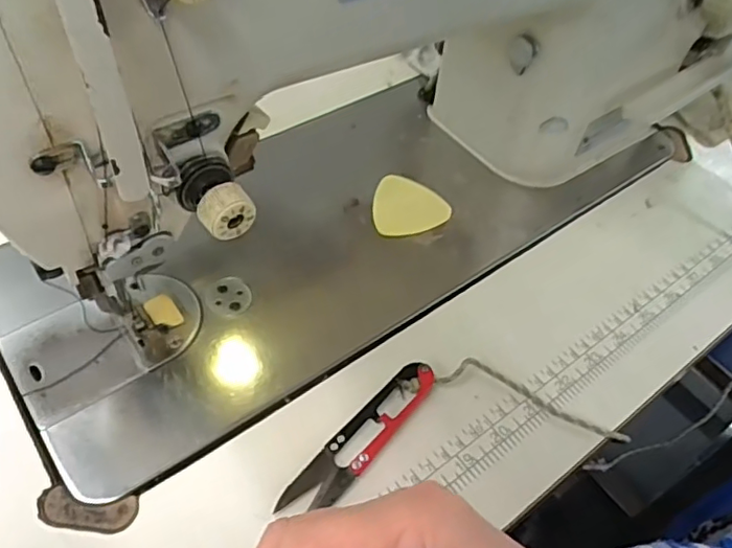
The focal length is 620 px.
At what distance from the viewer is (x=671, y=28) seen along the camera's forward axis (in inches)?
16.17

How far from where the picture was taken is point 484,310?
369 millimetres

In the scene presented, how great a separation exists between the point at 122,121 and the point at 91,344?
0.20m

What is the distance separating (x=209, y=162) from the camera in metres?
0.24

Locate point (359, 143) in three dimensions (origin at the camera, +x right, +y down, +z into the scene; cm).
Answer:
(-0.5, -9.7, 45.7)

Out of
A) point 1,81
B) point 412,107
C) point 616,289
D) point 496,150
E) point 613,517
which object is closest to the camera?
point 1,81

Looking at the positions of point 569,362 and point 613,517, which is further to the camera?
point 613,517

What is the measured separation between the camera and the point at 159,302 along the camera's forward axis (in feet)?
1.15

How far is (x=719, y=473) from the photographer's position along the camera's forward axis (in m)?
1.41

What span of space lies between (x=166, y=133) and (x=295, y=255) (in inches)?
6.84

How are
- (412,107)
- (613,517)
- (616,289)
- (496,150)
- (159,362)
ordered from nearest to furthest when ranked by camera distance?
(159,362), (616,289), (496,150), (412,107), (613,517)

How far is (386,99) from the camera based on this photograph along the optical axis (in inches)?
19.39

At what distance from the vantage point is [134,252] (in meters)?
0.28

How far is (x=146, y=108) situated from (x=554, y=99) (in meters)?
0.28

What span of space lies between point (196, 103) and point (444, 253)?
0.22 meters

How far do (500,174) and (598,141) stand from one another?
7.4 centimetres

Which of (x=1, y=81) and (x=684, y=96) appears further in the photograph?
(x=684, y=96)

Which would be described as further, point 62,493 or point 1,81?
point 62,493

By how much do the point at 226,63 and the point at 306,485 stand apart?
0.19 metres

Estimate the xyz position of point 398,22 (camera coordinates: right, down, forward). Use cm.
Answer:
(1.4, -10.5, 25.6)

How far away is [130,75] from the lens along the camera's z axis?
0.20m

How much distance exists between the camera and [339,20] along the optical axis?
0.24 metres

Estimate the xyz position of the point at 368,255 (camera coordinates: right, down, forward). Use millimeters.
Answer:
(2, -12, 398)
